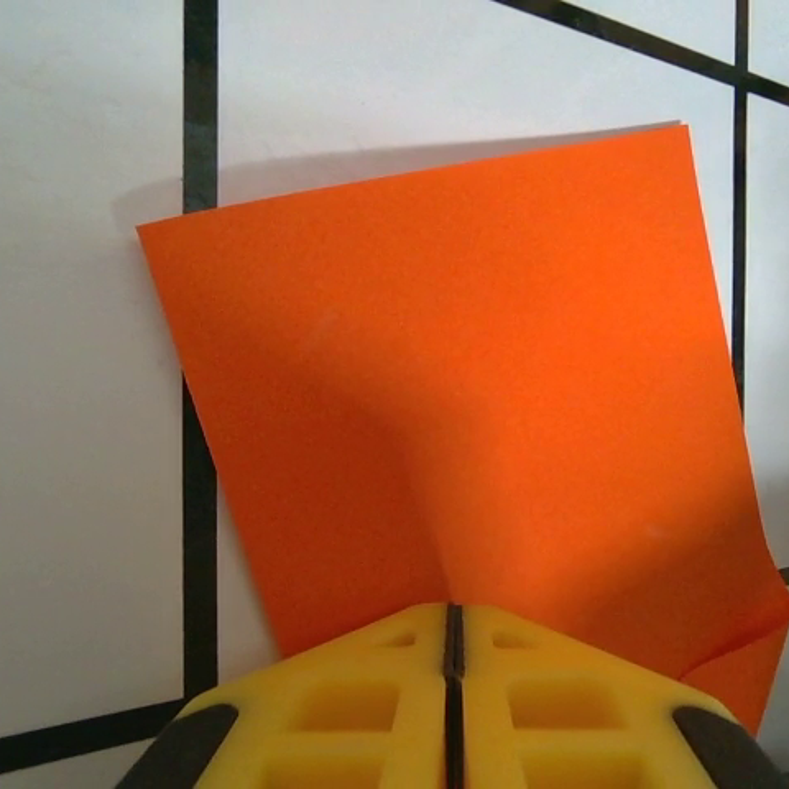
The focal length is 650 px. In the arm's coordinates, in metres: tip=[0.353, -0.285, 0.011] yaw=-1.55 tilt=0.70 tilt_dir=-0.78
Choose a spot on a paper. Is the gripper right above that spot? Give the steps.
Paper: pixel (457, 370)
Where the gripper would land: (447, 630)
Gap right in the picture: about 0.001 m
Gap up in the picture: about 0.038 m
Picture right, in the arm's axes = (cos(yaw), sin(yaw)) = (cos(-1.55), sin(-1.55)) = (0.021, -1.000)
Picture up, in the arm's axes = (-sin(yaw), cos(yaw)) = (1.000, 0.021)
Move = gap right * picture right + gap up * picture up = 0.001 * (0.021, -1.000) + 0.038 * (1.000, 0.021) = (0.038, 0.000) m
Goal = tip + move = (0.353, -0.285) + (0.038, 0.000) = (0.391, -0.285) m
Distance to move = sqrt(0.038^2 + 0.000^2) = 0.038 m
Lined up (within 0.02 m)? 0.038 >= 0.02, so no
